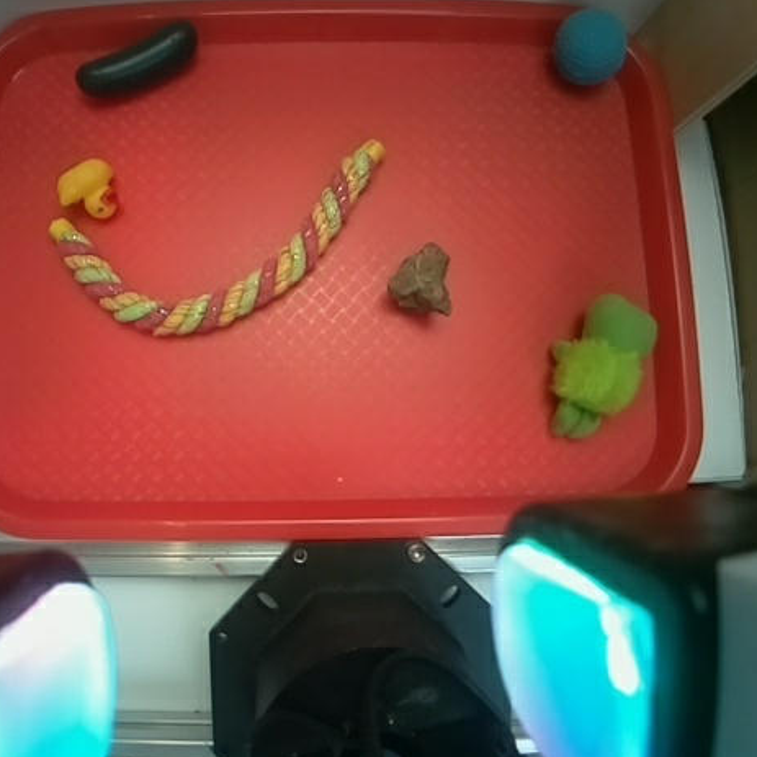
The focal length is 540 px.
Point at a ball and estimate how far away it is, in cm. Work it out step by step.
Pixel: (591, 44)
Edge pixels: (553, 48), (627, 48)
Span in the image = 627 - 553 = 74 px
Physical span: about 3.8 cm
Distance from the camera = focal length * physical span / span in the image = 540 * 3.8 / 74 = 27.7 cm
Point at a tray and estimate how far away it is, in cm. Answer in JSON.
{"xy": [300, 470], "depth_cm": 28.0}
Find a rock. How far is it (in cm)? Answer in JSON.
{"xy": [424, 278], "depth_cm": 26.9}
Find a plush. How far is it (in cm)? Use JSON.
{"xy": [597, 365], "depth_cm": 26.5}
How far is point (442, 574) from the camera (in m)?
0.267
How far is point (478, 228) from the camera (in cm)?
29.4
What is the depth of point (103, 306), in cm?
28.0
